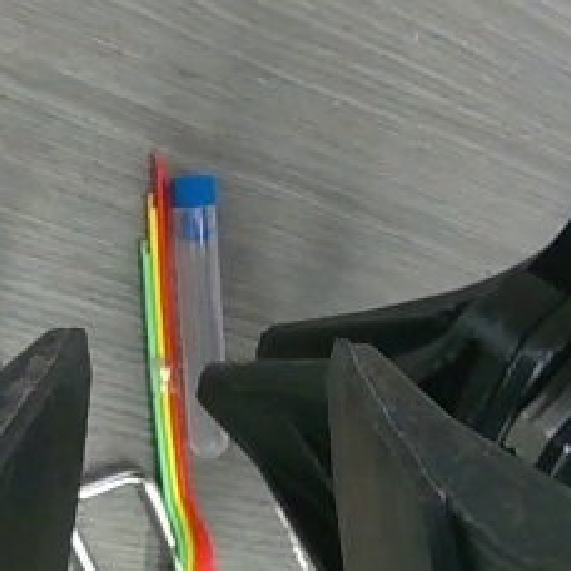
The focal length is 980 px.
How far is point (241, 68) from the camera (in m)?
0.31
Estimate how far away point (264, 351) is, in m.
0.29
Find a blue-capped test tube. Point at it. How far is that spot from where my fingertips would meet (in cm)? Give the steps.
Where the fingertips would meet: pixel (203, 354), depth ≈ 14.9 cm
Blue-capped test tube: pixel (194, 194), depth ≈ 28.9 cm
Forward = object depth - fingertip depth = 28.9 - 14.9 = 14.0 cm
Right of the fingertips ≈ -0.5 cm
Down from the fingertips ≈ -3.1 cm
Distance = √(forward² + right² + down²) = √(14.0² + (-0.5)² + (-3.1)²) = 14.3 cm
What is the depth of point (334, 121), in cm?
32.5
